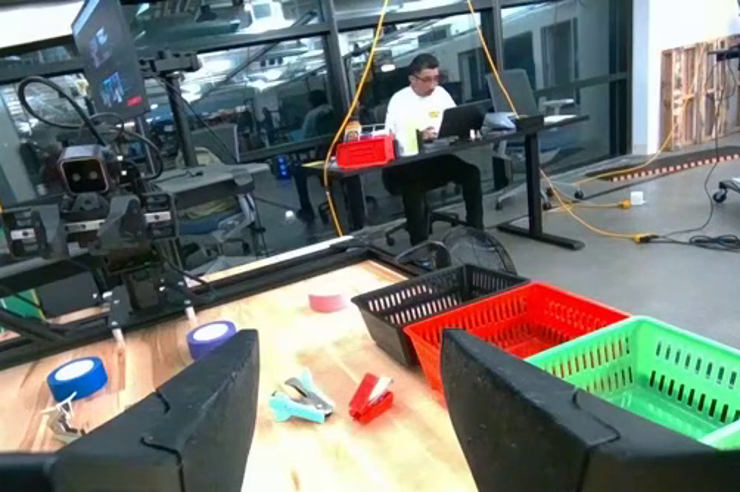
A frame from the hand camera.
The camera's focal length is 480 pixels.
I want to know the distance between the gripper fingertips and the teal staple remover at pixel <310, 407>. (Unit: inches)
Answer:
Close to 13 inches.
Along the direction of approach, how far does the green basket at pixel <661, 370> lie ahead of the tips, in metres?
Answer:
0.21 metres more.
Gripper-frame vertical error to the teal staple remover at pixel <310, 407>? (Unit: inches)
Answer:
Shift 8 inches down.
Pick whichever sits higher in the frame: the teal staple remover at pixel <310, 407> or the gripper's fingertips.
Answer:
The gripper's fingertips are higher in the frame.
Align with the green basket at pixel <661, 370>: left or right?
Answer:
Hmm, right.
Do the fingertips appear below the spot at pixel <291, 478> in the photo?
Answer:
No.
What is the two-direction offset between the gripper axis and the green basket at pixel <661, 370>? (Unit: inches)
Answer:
It's 10 inches right and 6 inches down in the gripper's frame.
